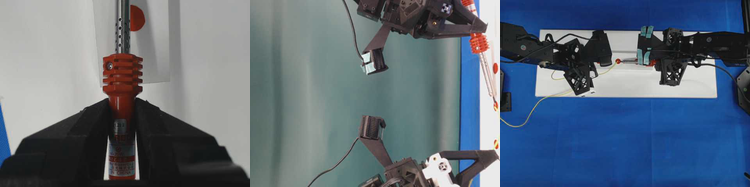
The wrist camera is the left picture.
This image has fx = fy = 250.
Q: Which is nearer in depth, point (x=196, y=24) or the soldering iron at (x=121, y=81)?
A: the soldering iron at (x=121, y=81)
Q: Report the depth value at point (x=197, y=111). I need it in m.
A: 0.224 m
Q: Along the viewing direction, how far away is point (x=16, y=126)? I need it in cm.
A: 21.4 cm
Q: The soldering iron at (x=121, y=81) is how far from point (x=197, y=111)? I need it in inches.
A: 4.1 in
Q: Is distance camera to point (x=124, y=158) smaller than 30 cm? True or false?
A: true
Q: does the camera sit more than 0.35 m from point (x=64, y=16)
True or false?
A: false
